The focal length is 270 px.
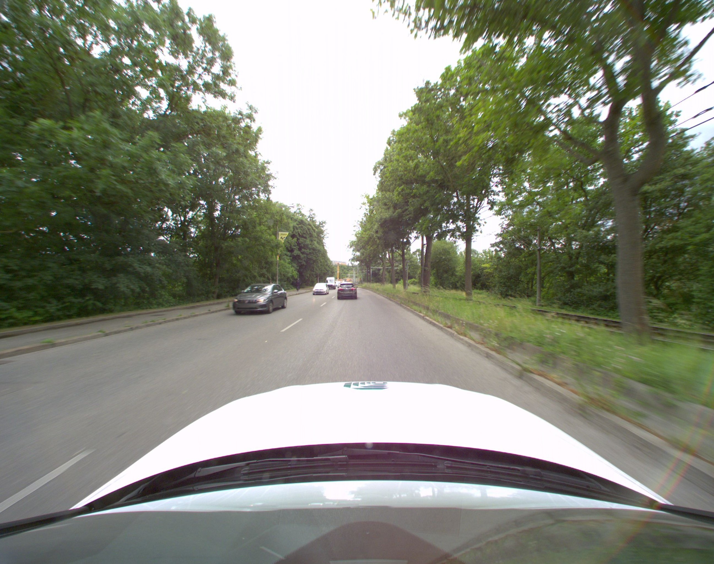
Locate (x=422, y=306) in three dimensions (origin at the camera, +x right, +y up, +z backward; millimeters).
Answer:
(2912, -1225, -12764)

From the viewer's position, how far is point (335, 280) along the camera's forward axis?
57.9 meters

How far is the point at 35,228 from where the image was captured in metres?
8.49

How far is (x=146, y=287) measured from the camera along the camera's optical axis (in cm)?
1334

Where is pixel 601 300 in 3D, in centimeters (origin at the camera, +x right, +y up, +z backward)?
(1725, -143, -1927)

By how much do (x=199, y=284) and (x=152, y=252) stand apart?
568 centimetres

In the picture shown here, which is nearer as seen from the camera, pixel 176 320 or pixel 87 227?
pixel 176 320

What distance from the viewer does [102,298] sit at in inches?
441

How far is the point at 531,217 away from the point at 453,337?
82.0 feet

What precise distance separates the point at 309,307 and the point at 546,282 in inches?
1238

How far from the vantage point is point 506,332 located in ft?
18.2

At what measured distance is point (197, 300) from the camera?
64.7 ft

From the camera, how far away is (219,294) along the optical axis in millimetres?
23690

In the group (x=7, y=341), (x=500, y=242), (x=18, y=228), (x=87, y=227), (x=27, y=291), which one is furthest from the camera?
(x=500, y=242)

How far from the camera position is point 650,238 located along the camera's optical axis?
1703 centimetres

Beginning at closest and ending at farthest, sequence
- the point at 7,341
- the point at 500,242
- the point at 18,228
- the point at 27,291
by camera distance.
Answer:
the point at 7,341 → the point at 18,228 → the point at 27,291 → the point at 500,242

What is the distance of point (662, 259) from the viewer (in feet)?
52.7

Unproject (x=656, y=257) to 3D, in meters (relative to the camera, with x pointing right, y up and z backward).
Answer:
(17.74, 1.37, -16.12)

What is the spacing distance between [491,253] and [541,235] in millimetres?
14995

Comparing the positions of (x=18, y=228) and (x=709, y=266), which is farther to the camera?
(x=709, y=266)

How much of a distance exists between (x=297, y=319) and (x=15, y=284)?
853cm

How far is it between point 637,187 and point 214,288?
954 inches

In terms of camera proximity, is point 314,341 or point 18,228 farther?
point 18,228
